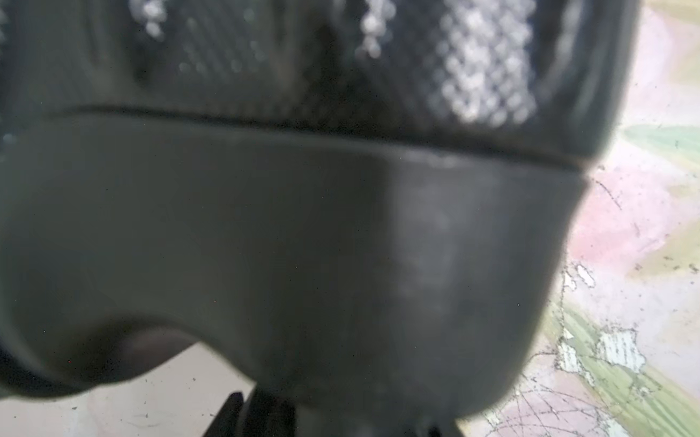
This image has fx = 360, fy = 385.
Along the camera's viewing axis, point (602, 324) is 0.24 m out.
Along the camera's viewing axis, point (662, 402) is 0.24 m out.
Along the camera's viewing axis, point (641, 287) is 0.23 m out.
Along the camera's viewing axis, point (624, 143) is 0.23 m out.
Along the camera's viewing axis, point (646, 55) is 0.22 m out.
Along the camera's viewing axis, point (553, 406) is 0.25 m out.
